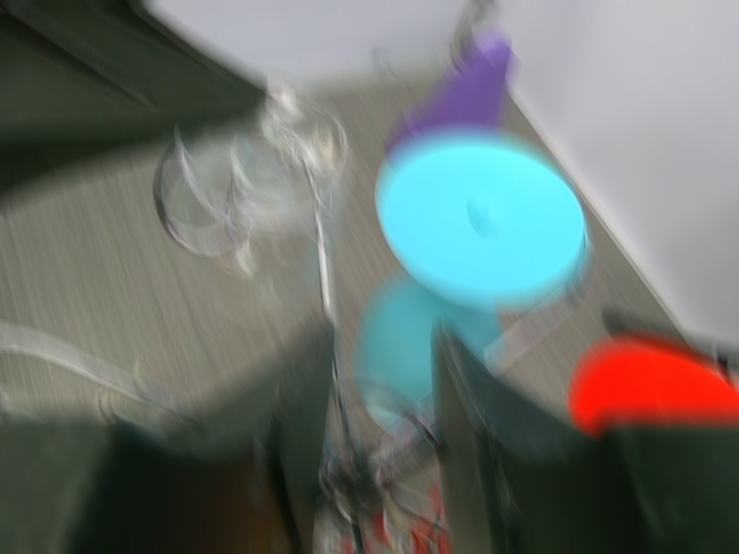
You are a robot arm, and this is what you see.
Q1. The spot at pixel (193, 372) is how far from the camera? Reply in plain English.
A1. The spot at pixel (193, 372) sits about 47.1 cm away.

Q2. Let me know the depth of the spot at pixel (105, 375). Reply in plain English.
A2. Looks like 44.0 cm.

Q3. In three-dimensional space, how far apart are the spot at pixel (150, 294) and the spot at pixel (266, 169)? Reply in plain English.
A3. About 38.0 cm.

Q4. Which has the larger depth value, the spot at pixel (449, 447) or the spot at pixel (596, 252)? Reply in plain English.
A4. The more distant is the spot at pixel (596, 252).

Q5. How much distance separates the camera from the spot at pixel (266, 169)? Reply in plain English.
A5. 16.8 cm.

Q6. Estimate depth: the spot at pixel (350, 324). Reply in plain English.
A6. I'd say 52.7 cm.

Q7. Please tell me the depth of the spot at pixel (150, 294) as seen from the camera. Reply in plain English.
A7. Estimated at 49.8 cm.

